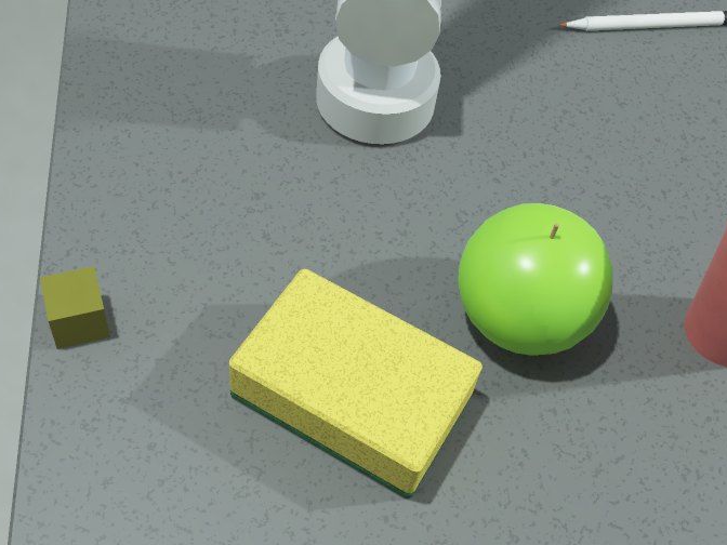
What's the camera depth reading for the cube at (75, 307), in inches? Roughly is fine.
20 inches
Between the pen at (656, 21) and the cube at (75, 307), what's the distance, in inches? Roughly is fine.
18 inches
In the actual world, the spot at (351, 66) is how far from the sponge at (354, 381), in inches? Roughly is fine.
8 inches
does the sponge at (354, 381) sit closer to the lens than the pen at (656, 21) does
True or false?
True
